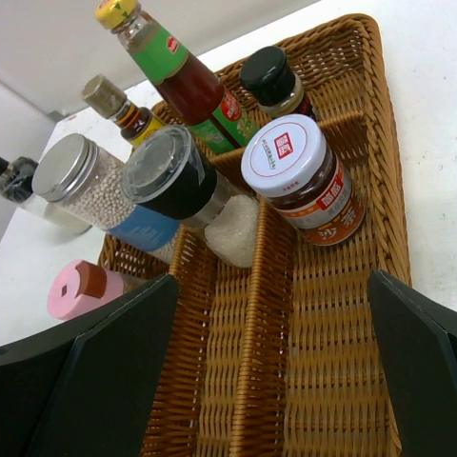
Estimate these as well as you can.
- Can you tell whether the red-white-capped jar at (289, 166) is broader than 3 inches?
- No.
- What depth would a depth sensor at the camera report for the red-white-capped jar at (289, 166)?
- Approx. 9.5 inches.
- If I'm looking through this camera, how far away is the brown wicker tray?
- Approx. 10.6 inches.
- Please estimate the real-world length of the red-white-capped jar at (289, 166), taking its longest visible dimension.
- Approx. 4.1 inches.
